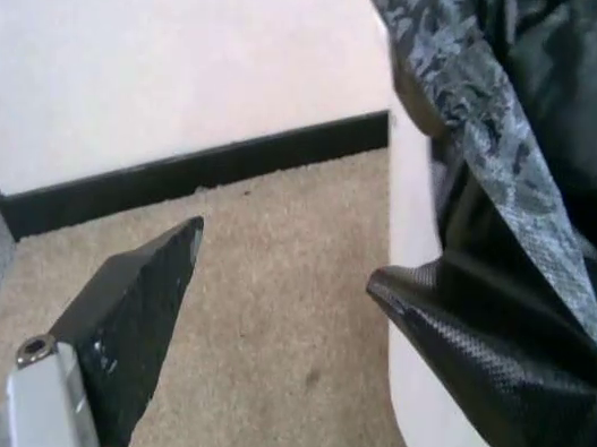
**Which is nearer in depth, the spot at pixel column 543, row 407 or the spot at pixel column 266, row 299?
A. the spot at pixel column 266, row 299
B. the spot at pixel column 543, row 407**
B

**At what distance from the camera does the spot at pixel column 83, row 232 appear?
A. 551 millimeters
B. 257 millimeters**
A

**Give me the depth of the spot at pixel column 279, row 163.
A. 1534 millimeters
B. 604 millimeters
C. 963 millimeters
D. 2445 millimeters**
B

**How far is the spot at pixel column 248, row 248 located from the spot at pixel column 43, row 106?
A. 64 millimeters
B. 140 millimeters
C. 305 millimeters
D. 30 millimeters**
C

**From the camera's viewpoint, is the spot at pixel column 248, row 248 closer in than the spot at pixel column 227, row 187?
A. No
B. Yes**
B

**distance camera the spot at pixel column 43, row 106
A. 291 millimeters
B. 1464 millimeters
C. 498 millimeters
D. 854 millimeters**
C

